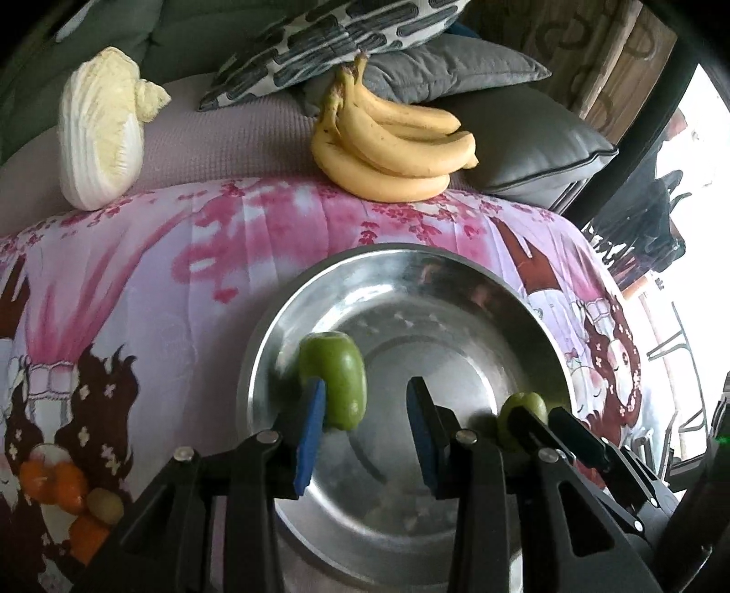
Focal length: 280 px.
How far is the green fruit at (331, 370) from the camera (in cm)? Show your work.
Physical size: about 5.5 cm
Endpoints: (327, 332), (339, 428)
Apparent size = sqrt((339 - 327)^2 + (428 - 332)^2) = 97 px
Depth = focal length * physical size / apparent size = 280 * 5.5 / 97 = 15.9 cm
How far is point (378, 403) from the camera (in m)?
0.176
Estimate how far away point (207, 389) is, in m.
0.148
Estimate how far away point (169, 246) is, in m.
0.185
